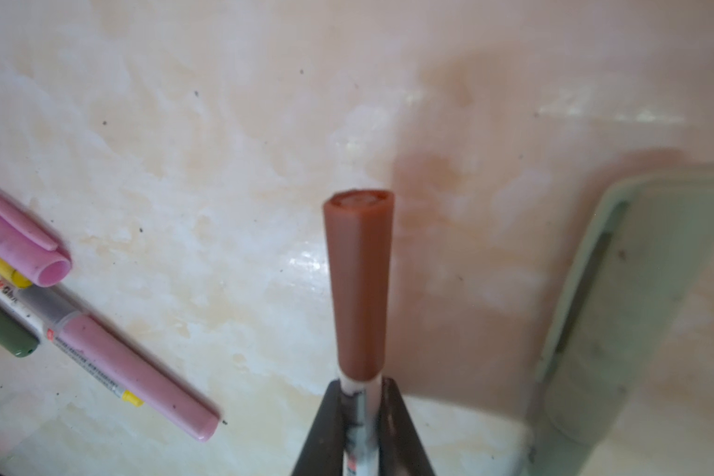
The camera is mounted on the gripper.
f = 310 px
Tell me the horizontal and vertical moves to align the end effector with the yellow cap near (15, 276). left 151 millimetres and up 4 millimetres
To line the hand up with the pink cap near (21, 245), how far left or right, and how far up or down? left 139 millimetres and up 19 millimetres
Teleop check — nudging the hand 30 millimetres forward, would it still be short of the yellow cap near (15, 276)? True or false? true
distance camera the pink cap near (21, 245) 129 millimetres
